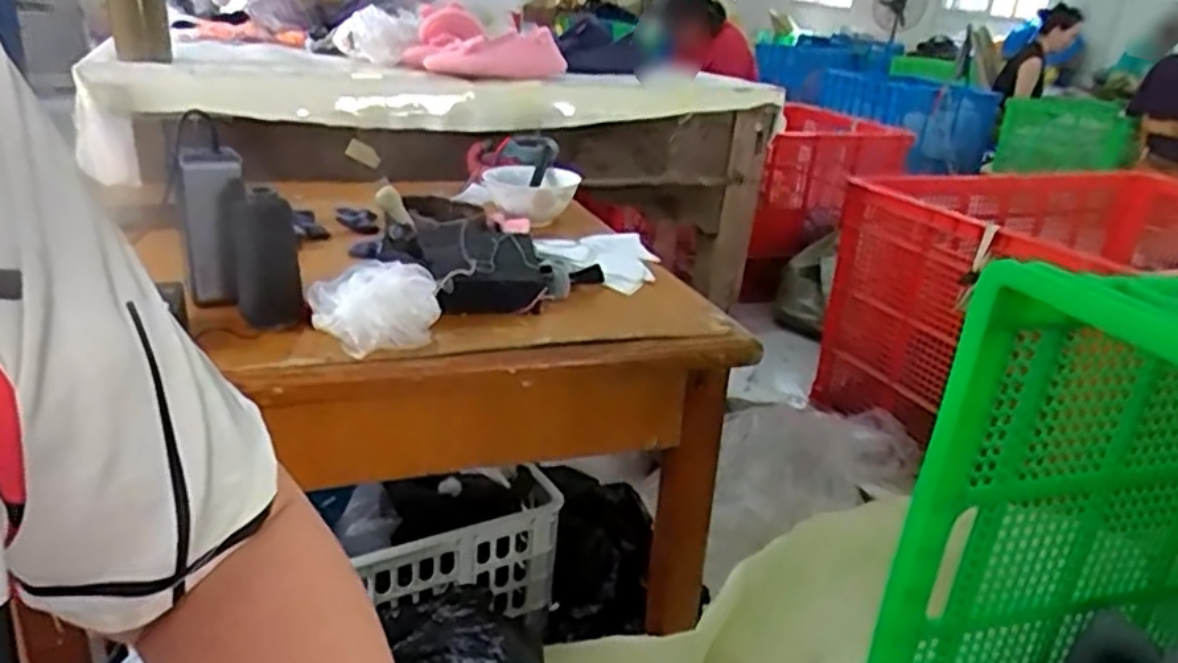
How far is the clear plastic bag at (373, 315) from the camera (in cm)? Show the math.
Edge pixels: (311, 309), (440, 309)
True size ~ 10.7 cm
Size in pixels = 440 - 311 = 129 px
Focal length ~ 810 px
Distance = focal length * true size / size in pixels = 810 * 10.7 / 129 = 67.2 cm
